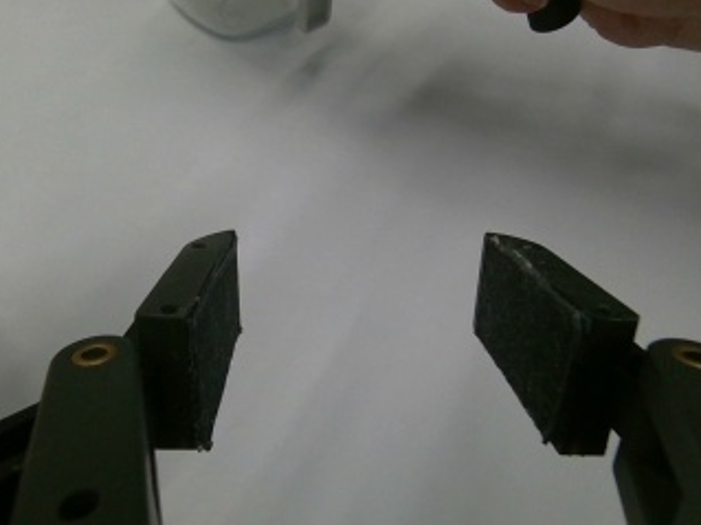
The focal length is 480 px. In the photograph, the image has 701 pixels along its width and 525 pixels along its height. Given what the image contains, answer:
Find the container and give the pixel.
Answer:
(247, 9)

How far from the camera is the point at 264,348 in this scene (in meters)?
0.19

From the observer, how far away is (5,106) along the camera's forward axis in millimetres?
230

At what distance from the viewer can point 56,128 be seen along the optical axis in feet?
0.75

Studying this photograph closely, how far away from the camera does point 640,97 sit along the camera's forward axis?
0.33 metres

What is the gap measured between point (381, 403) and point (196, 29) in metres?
0.25

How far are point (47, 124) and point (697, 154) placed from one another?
14.69 inches

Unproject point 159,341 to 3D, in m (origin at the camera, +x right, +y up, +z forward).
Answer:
(-0.029, -0.012, 0.070)

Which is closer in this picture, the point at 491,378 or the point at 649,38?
the point at 491,378

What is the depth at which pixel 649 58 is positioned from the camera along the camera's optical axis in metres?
0.35

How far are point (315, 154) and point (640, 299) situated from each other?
0.582ft

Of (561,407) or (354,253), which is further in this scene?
(354,253)

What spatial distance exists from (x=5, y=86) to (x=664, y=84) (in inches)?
15.98

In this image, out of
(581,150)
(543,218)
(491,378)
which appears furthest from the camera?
(581,150)

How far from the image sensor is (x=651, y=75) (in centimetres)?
33.8

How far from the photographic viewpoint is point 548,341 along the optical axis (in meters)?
0.08

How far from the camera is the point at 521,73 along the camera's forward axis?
318 mm

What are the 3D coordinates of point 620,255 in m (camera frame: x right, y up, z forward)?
(0.138, 0.003, 0.256)
